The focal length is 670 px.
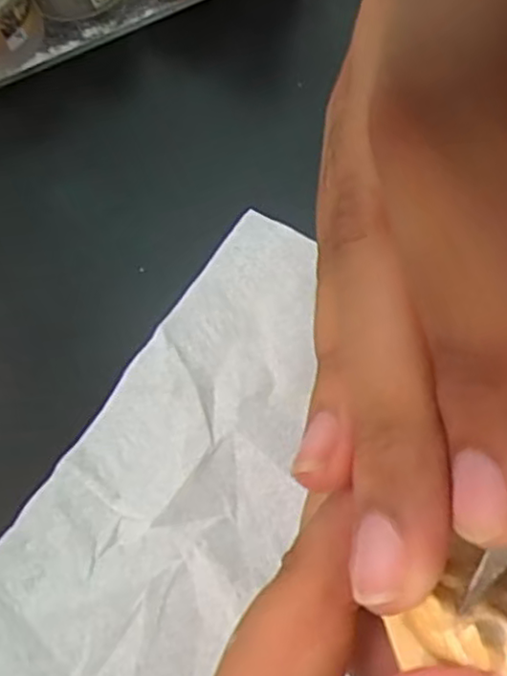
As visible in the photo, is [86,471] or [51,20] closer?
[86,471]

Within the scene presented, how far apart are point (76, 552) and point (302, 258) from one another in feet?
0.308

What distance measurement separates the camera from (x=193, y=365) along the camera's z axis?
173mm

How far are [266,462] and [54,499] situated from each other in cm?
5.1

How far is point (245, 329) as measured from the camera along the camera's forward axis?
179 mm

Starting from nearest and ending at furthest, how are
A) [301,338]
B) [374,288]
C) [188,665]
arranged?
1. [374,288]
2. [188,665]
3. [301,338]

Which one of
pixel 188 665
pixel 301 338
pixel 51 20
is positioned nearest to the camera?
pixel 188 665

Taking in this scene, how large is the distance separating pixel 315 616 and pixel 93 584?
7.6cm

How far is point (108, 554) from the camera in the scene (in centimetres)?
15.8

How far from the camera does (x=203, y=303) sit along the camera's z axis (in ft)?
0.594

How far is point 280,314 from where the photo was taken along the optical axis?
179 millimetres

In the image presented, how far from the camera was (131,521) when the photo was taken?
0.159 metres

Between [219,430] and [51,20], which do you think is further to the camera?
[51,20]

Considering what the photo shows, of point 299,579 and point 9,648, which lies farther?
point 9,648

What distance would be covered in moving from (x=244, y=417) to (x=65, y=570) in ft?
0.175

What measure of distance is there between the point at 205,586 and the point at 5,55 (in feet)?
0.540

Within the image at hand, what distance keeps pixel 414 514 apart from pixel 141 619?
9.2cm

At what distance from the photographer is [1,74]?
0.208 metres

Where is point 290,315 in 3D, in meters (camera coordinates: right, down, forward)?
(0.010, -0.006, 0.179)

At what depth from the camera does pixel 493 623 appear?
0.081 m

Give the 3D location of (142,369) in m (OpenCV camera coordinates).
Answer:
(-0.028, 0.008, 0.172)

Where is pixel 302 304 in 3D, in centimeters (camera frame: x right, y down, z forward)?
(1.3, -0.9, 18.0)

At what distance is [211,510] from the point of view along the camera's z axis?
0.521 feet
